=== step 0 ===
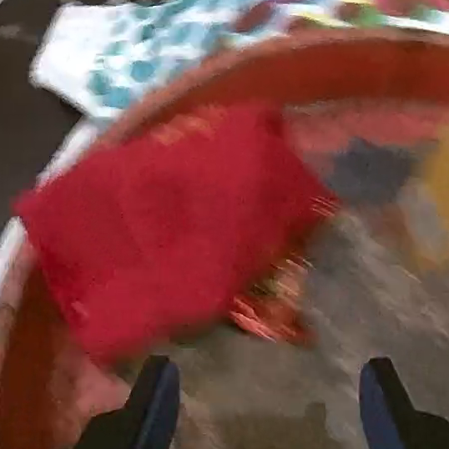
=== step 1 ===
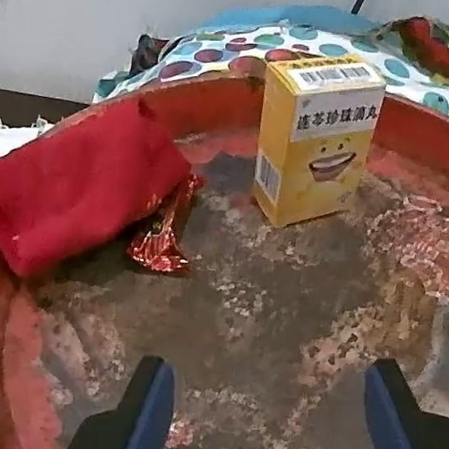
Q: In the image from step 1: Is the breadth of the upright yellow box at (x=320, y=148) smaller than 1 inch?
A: no
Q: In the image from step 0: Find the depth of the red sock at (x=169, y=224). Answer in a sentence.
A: It's about 6.5 inches away.
